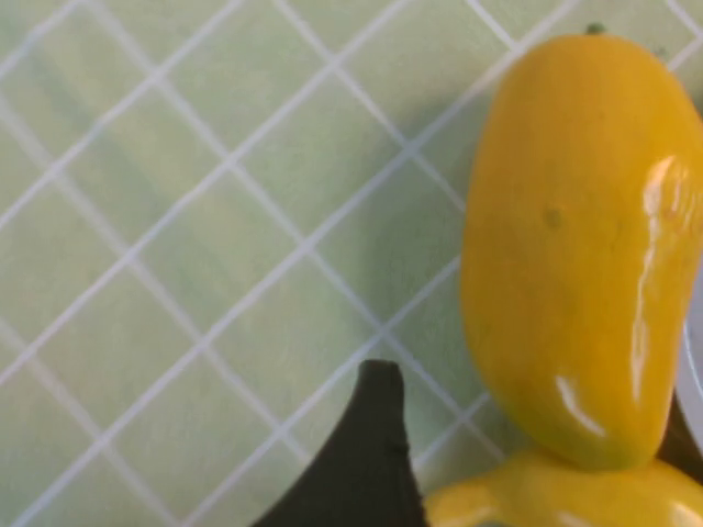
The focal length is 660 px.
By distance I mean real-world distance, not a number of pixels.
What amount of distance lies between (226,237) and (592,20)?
145 mm

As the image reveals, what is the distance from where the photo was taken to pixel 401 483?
0.241 feet

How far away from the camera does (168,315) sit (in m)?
0.236

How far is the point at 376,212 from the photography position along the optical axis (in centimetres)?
23.1

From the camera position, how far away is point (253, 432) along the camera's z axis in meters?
0.232

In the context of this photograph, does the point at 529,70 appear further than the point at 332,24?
No

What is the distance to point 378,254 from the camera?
0.231m

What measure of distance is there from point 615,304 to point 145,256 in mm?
156

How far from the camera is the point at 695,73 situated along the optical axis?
222mm

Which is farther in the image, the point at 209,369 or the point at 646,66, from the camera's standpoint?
the point at 209,369

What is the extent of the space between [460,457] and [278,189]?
112mm

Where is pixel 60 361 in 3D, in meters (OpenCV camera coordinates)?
(-0.102, 0.032, 0.239)

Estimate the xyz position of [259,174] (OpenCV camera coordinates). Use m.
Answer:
(-0.031, -0.035, 0.235)

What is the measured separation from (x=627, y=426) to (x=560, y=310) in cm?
3.4

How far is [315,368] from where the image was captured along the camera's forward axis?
0.231 m

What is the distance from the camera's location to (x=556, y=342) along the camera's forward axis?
0.567 ft

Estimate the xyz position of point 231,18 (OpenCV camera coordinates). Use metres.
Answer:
(-0.041, -0.091, 0.237)

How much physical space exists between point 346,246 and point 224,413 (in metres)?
0.073

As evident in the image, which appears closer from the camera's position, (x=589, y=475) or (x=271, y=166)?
(x=589, y=475)

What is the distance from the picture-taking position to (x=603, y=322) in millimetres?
169

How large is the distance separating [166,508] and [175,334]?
61 mm
